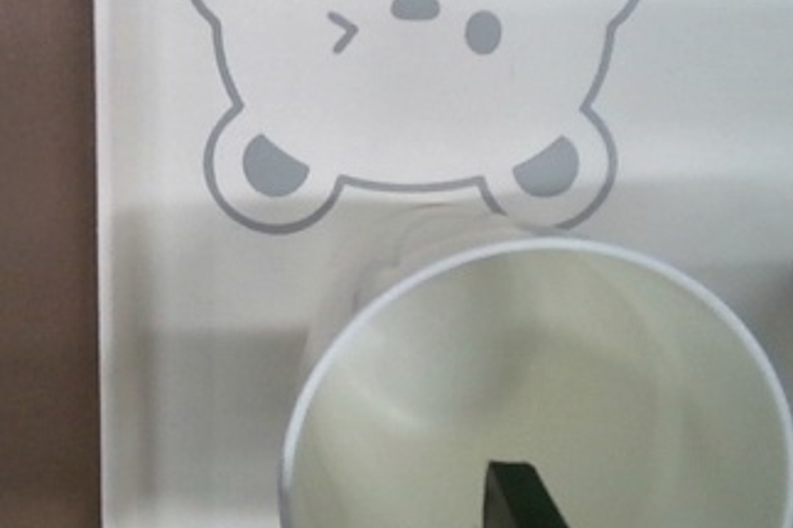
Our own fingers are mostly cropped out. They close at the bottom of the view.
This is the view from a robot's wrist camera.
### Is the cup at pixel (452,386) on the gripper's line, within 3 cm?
No.

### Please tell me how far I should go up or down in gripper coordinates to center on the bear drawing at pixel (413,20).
8.7 cm up.

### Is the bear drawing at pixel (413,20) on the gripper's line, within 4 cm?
No.

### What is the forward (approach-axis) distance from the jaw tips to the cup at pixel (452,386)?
5.9 cm.

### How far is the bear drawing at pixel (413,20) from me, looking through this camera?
21.3 cm.

